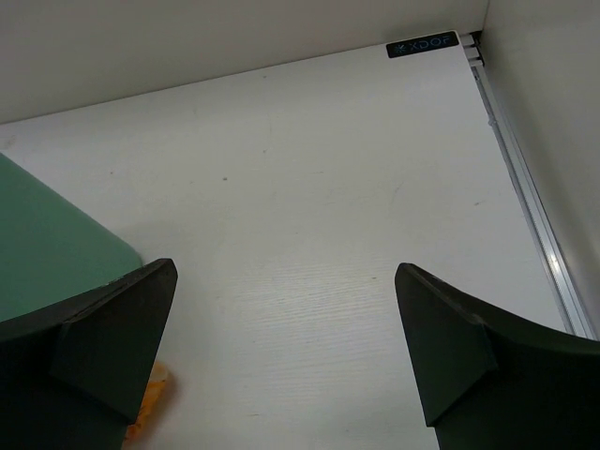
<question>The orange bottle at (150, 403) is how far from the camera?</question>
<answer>The orange bottle at (150, 403) has a depth from the camera of 0.418 metres.</answer>
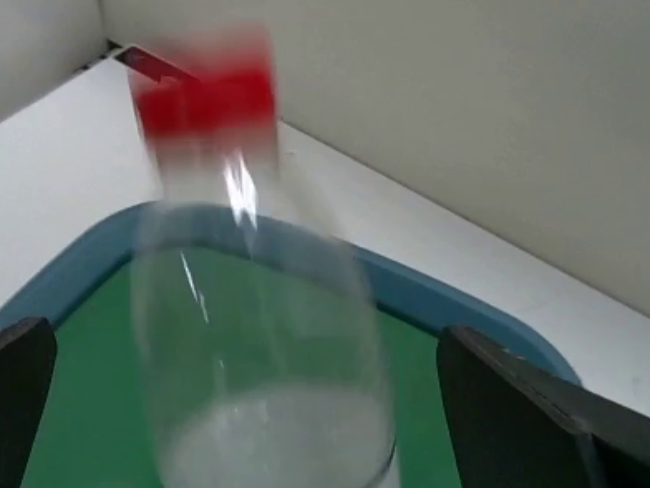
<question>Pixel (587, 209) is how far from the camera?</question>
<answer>Pixel (587, 209) has a depth from the camera of 0.547 metres.</answer>
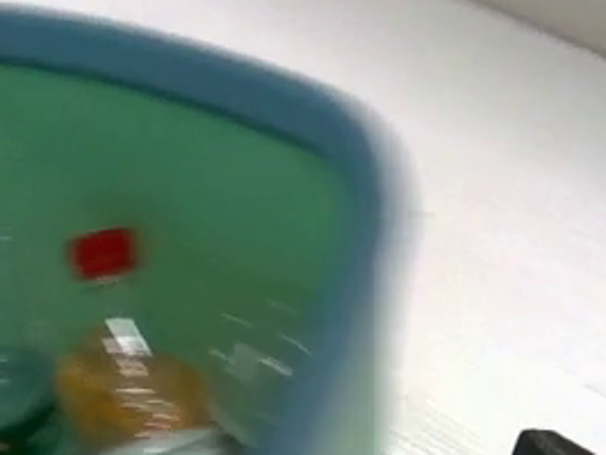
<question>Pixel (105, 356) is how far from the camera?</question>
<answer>Pixel (105, 356) has a depth from the camera of 0.409 metres.</answer>
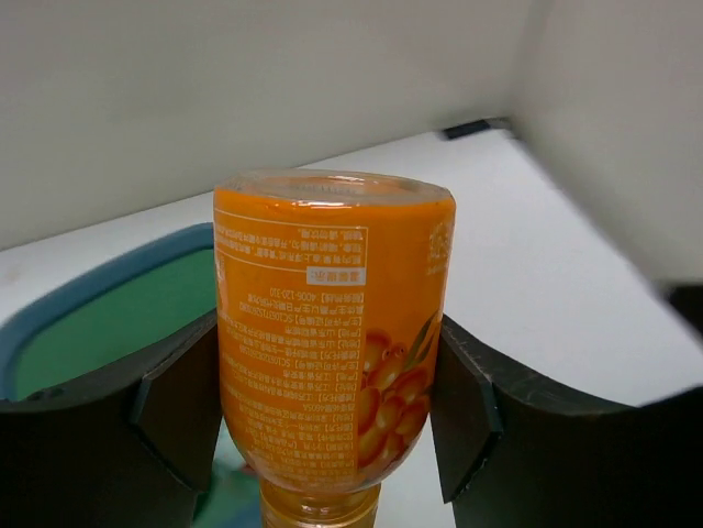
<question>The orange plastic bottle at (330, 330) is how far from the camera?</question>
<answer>The orange plastic bottle at (330, 330) has a depth from the camera of 0.098 metres.</answer>
